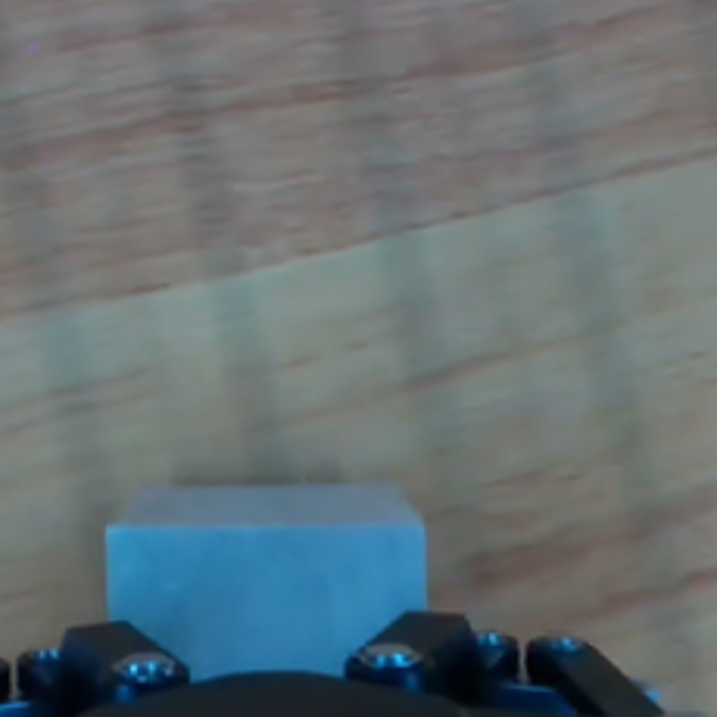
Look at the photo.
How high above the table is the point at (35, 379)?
0.0 cm
